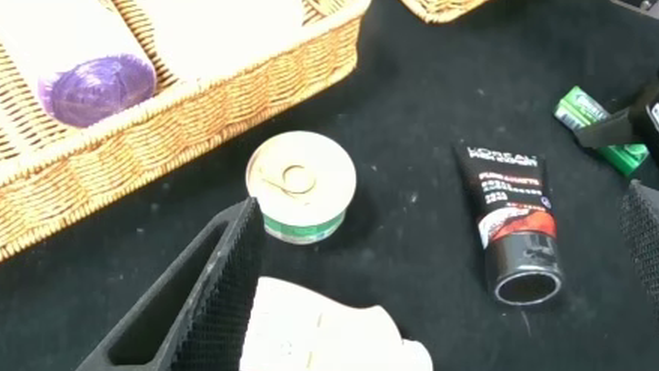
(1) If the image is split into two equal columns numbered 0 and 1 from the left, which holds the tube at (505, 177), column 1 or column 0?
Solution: column 1
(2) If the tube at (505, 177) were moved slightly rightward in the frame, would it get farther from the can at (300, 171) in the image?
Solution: yes
